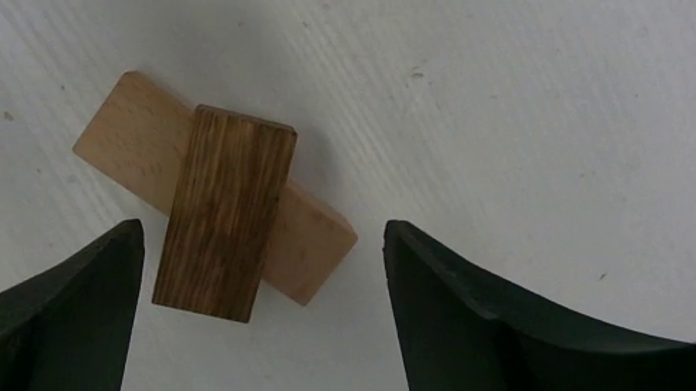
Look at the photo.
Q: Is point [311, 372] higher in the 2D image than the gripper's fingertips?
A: No.
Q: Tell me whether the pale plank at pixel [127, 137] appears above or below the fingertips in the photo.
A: Above.
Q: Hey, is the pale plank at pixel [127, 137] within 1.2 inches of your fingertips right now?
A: No.
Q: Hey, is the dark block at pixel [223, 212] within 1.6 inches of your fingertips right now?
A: Yes.
